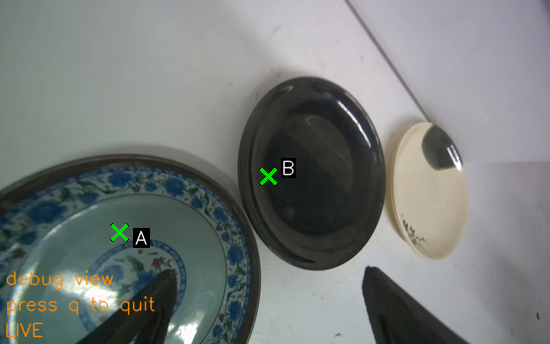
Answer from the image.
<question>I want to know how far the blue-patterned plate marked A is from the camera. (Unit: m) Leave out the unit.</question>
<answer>0.112</answer>
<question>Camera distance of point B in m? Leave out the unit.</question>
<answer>0.147</answer>
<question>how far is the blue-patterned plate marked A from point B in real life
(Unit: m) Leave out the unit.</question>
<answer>0.097</answer>
